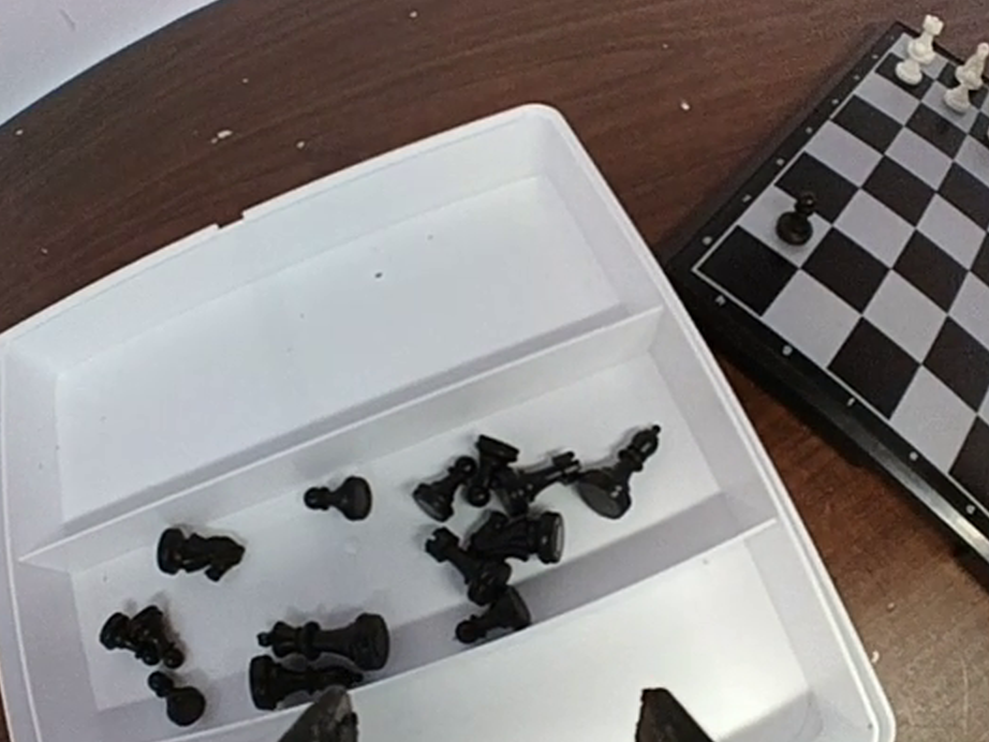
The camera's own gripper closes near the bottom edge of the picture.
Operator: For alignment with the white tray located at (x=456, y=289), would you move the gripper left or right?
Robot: Left.
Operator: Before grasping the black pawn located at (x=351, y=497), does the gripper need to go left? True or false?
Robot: True.
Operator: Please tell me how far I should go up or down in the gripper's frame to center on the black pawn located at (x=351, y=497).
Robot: Down: 3.4 cm.
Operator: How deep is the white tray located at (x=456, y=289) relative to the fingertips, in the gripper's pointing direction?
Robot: Approximately 18.6 cm.
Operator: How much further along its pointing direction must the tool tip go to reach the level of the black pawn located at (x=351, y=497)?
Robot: Approximately 11.5 cm.
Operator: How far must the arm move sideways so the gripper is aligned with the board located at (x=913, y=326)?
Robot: Right: 16.8 cm.
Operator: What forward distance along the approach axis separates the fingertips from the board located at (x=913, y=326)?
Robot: Approximately 14.5 cm.
